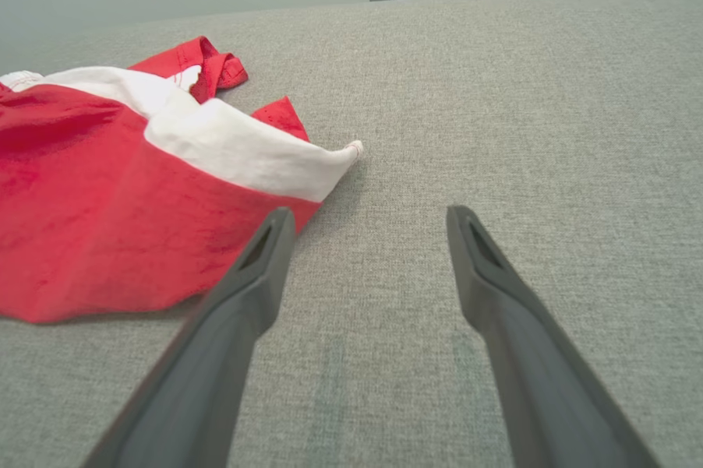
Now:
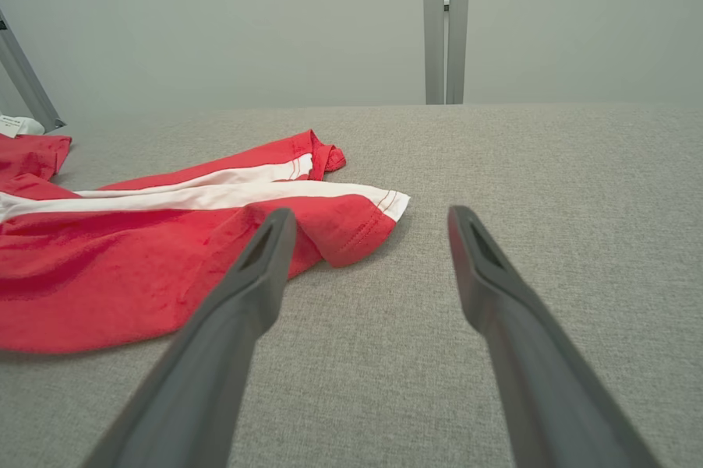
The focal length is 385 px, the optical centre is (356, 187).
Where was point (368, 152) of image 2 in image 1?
[278, 61]
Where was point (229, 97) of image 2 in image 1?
[141, 14]
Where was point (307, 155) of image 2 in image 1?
[195, 67]
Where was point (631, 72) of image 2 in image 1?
out of view
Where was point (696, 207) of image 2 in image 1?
[673, 103]
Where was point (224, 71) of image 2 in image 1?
out of view
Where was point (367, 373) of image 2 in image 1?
[253, 353]
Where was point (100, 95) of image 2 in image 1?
out of view
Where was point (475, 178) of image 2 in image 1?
[407, 85]
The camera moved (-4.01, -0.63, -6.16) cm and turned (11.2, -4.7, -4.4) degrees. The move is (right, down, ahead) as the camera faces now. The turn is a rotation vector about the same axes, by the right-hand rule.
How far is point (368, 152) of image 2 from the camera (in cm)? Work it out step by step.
Match in image 1: (278, 61)
Lens distortion: small
Corrected for the turn = (278, 61) rotated by (-11.2, 4.7, 4.4) degrees = (320, 137)
Disparity in x = 320 - 368 = -48 px
Pixels from centre = 320 - 356 = -36 px
Depth = (focal length * move right - pixels from centre * move ahead) / disparity = (385 * (-4.01) - (-36) * (-6.16)) / (-48) = (-1543.85 - 221.76) / (-48) = -1765.61 / (-48) = 36.8 cm
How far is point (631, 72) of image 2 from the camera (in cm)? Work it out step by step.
Match in image 1: out of view, so can't triangulate
Estimated depth: about 67.5 cm
